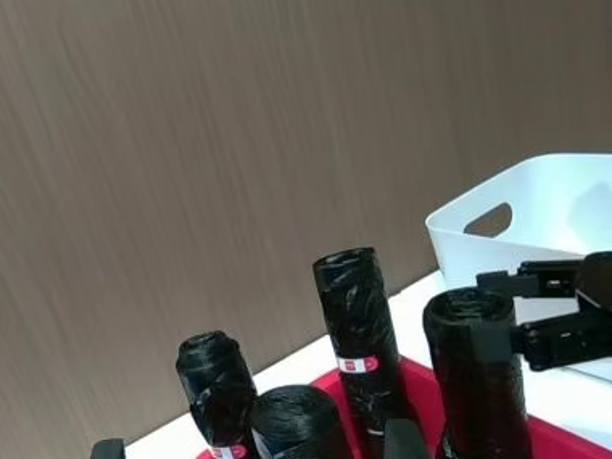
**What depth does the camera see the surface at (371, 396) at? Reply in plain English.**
It's 45.2 centimetres away.

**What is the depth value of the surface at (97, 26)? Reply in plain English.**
Estimated at 50.7 centimetres.

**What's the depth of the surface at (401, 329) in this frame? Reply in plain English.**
It's about 66.7 centimetres away.

